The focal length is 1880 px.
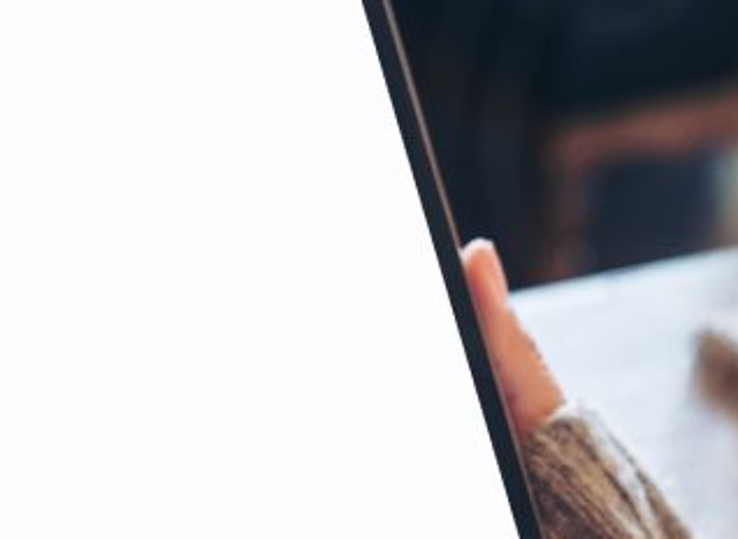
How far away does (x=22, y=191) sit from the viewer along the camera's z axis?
1.39ft

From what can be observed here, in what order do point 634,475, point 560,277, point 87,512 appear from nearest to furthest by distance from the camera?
point 87,512
point 634,475
point 560,277

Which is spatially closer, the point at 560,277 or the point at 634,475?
the point at 634,475

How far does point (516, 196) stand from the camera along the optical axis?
1807 mm

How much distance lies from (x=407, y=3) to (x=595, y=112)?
0.23m

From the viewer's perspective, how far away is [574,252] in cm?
179

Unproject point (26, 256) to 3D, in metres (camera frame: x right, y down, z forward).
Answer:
(-0.08, 0.00, 0.42)

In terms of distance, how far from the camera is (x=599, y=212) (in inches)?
83.4

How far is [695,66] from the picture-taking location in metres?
1.85

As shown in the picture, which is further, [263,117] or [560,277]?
[560,277]

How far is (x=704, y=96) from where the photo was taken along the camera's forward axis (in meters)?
1.86

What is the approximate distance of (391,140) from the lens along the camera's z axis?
0.47 metres

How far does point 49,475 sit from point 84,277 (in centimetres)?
5

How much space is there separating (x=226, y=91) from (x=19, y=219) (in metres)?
0.06

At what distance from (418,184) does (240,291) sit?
60mm

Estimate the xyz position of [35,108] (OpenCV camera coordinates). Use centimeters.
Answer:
(-8, -4, 43)

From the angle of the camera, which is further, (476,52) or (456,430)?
(476,52)

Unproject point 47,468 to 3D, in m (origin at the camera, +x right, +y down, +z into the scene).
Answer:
(-0.07, 0.04, 0.40)

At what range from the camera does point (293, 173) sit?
1.49 feet

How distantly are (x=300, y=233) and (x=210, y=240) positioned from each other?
0.02 metres

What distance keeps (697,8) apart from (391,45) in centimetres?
142

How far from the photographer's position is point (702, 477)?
67cm

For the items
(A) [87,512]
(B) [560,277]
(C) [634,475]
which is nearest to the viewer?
(A) [87,512]
